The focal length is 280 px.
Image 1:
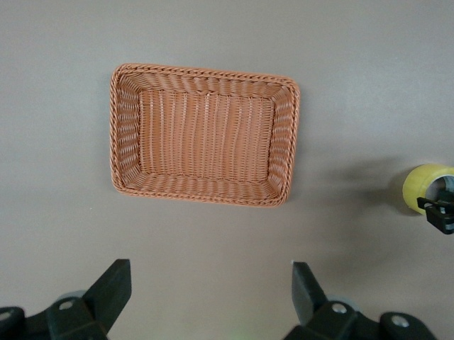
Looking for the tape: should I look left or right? right
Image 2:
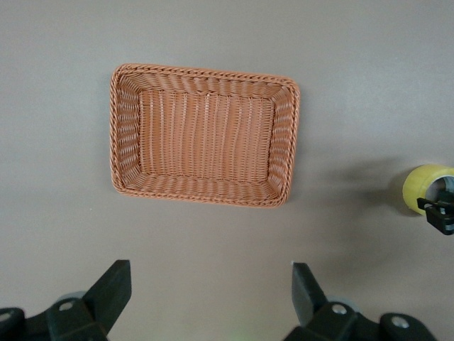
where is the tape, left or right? right
